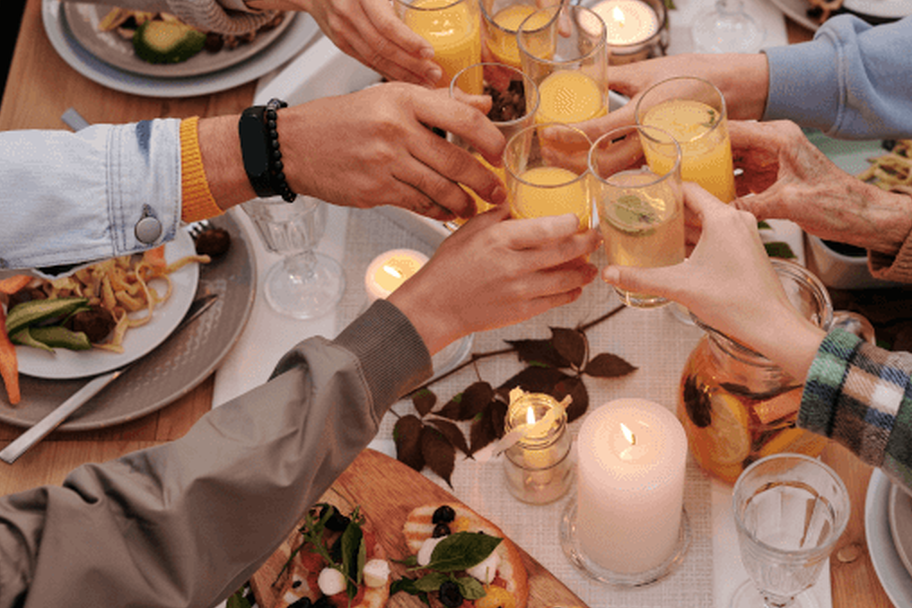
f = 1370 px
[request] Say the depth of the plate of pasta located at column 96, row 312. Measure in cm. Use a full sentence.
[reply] The camera sees the plate of pasta located at column 96, row 312 at a depth of 109.2 cm.
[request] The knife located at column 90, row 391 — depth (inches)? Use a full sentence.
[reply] Measured from the camera, the knife located at column 90, row 391 is 42.1 in away.
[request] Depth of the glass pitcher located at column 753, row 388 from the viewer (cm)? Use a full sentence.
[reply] The glass pitcher located at column 753, row 388 lies at roughly 97.0 cm from the camera.
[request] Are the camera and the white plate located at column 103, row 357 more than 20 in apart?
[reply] Yes.
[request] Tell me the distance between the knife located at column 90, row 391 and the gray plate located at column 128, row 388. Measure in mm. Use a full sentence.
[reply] The gray plate located at column 128, row 388 lies at a distance from the knife located at column 90, row 391 of about 28 mm.
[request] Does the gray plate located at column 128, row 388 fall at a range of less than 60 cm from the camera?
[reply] No.
